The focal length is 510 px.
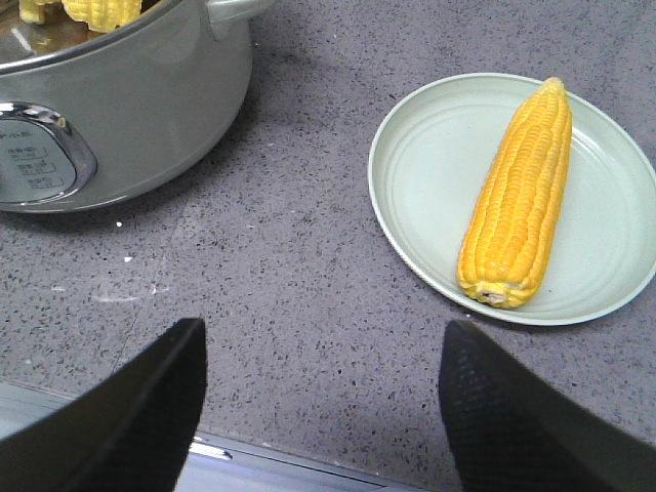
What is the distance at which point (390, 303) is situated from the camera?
32.2cm

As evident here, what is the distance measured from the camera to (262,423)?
28.4 centimetres

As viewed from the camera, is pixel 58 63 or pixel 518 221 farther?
pixel 518 221

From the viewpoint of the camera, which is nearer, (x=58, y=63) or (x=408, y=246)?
(x=58, y=63)

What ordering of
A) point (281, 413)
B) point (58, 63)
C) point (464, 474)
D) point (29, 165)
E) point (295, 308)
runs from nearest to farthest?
point (464, 474), point (58, 63), point (29, 165), point (281, 413), point (295, 308)

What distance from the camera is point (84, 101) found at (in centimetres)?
24.9

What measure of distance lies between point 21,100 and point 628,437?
26.2 cm

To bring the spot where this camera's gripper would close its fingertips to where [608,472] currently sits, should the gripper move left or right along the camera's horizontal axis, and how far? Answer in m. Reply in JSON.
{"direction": "right", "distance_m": 0.034}

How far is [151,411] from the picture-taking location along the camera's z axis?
0.083m

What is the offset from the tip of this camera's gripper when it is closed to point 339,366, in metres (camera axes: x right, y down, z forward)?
(0.007, 0.051, 0.181)

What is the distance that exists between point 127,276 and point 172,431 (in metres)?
0.248

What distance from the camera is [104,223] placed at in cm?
33.9

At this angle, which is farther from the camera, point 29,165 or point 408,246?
point 408,246

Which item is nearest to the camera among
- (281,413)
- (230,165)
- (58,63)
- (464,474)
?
(464,474)

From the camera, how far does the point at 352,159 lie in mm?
376

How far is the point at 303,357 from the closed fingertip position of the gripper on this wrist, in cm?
18.9

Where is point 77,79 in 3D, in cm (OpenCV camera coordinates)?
(-11.7, -7.1, 23.9)

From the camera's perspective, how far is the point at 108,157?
10.97 inches

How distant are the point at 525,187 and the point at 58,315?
0.291 meters

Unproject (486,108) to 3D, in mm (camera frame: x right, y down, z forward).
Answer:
(120, -93, 387)

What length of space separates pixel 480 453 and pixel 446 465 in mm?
206

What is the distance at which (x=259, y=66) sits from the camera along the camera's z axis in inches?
16.44

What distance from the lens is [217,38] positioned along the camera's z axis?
286mm

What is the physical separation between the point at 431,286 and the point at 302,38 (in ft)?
0.803

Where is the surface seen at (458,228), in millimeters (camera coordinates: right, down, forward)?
(88, -1, 342)

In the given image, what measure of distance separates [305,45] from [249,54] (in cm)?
9.9

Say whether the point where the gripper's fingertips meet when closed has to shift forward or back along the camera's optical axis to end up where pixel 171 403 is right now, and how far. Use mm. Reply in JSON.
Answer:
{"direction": "back", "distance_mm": 28}
